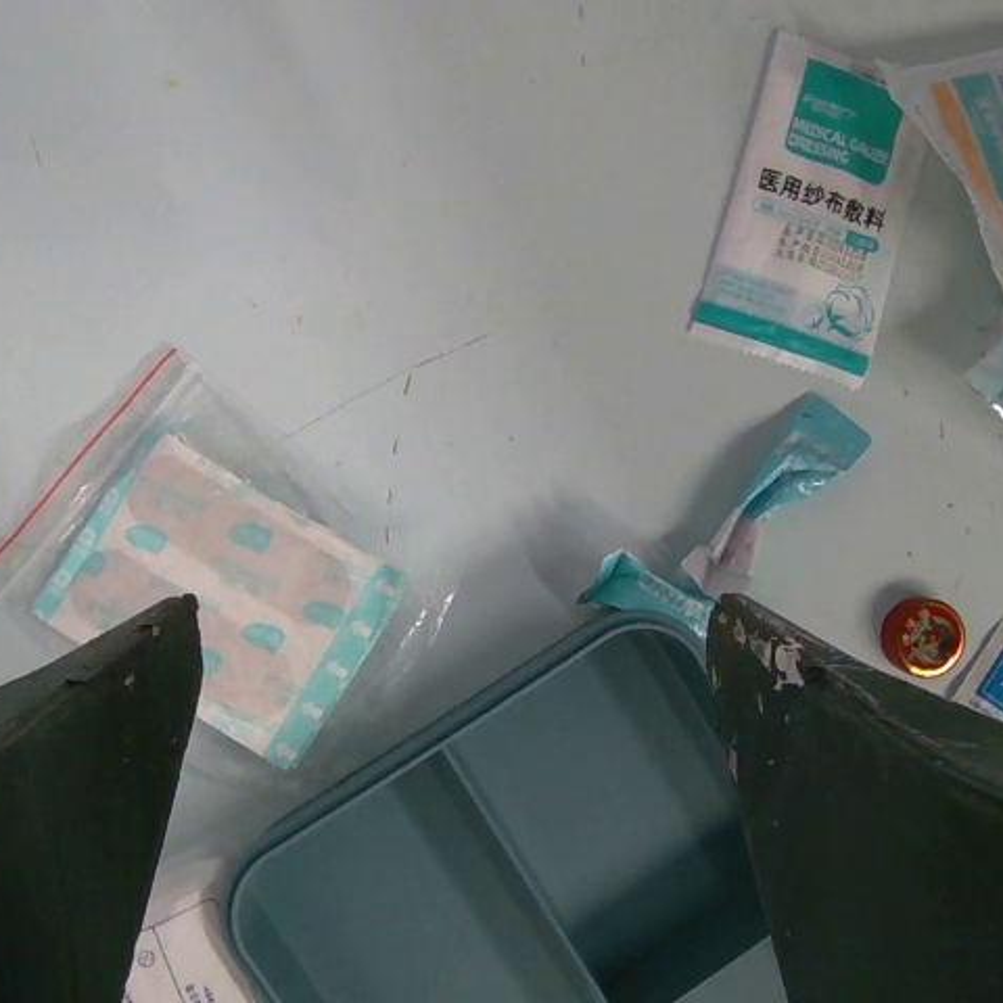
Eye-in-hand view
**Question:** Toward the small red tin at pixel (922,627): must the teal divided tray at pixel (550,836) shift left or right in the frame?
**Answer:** right

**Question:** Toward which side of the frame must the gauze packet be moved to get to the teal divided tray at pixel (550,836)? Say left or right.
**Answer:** left

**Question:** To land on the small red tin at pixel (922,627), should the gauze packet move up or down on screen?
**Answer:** down

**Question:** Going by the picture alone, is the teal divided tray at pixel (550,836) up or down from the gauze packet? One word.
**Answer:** down

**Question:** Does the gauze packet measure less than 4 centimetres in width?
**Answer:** no

